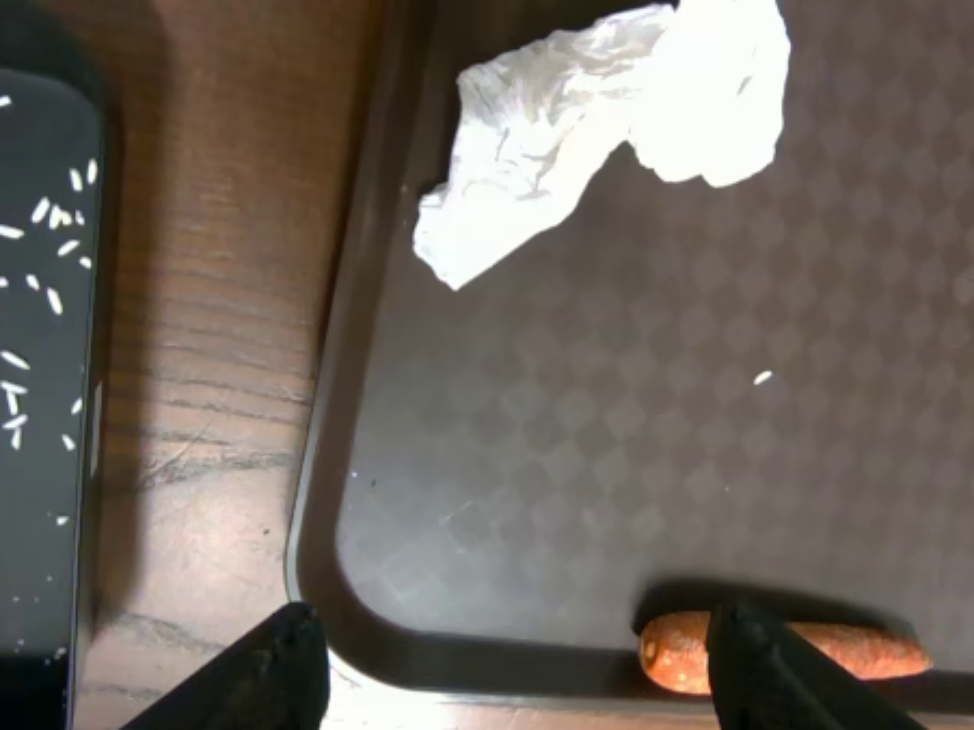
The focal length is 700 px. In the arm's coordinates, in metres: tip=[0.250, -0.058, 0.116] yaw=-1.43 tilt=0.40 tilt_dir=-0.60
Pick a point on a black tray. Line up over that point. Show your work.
Black tray: at (566, 487)
Where the gripper would land: (396, 434)
Gap right in the picture ≈ 0.055 m
Gap up in the picture ≈ -0.020 m
Picture right, in the arm's axes = (cos(yaw), sin(yaw)) = (cos(-1.43), sin(-1.43)) = (0.140, -0.990)
Picture up, in the arm's axes = (-sin(yaw), cos(yaw)) = (0.990, 0.140)
Move = gap right × picture right + gap up × picture up = 0.055 × (0.140, -0.990) + (-0.020) × (0.990, 0.140) = (-0.012, -0.057) m
New position = tip + move = (0.250, -0.058) + (-0.012, -0.057) = (0.238, -0.115) m
Distance to move = √((-0.012)² + (-0.057)²) = 0.058 m
Lined up to begin with (within 0.02 m)? 0.058 ≥ 0.02, so no
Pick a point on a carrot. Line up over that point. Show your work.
Carrot: at (880, 655)
Where the gripper would land: (396, 434)
Gap right in the picture ≈ 0.175 m
Gap up in the picture ≈ -0.089 m
Picture right, in the arm's axes = (cos(yaw), sin(yaw)) = (cos(-1.43), sin(-1.43)) = (0.140, -0.990)
Picture up, in the arm's axes = (-sin(yaw), cos(yaw)) = (0.990, 0.140)
Move = gap right × picture right + gap up × picture up = 0.175 × (0.140, -0.990) + (-0.089) × (0.990, 0.140) = (-0.064, -0.186) m
New position = tip + move = (0.250, -0.058) + (-0.064, -0.186) = (0.186, -0.244) m
Distance to move = √((-0.064)² + (-0.186)²) = 0.197 m
Lined up to begin with (within 0.02 m)? 0.197 ≥ 0.02, so no
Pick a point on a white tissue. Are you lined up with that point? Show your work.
White tissue: at (664, 83)
Where the gripper would land: (396, 434)
Gap right in the picture ≈ 0.064 m
Gap up in the picture ≈ 0.098 m
Picture right, in the arm's axes = (cos(yaw), sin(yaw)) = (cos(-1.43), sin(-1.43)) = (0.140, -0.990)
Picture up, in the arm's axes = (-sin(yaw), cos(yaw)) = (0.990, 0.140)
Move = gap right × picture right + gap up × picture up = 0.064 × (0.140, -0.990) + 0.098 × (0.990, 0.140) = (0.106, -0.050) m
New position = tip + move = (0.250, -0.058) + (0.106, -0.050) = (0.356, -0.108) m
Distance to move = √(0.106² + (-0.050)²) = 0.117 m
Lined up (within 0.02 m)? 0.117 ≥ 0.02, so no
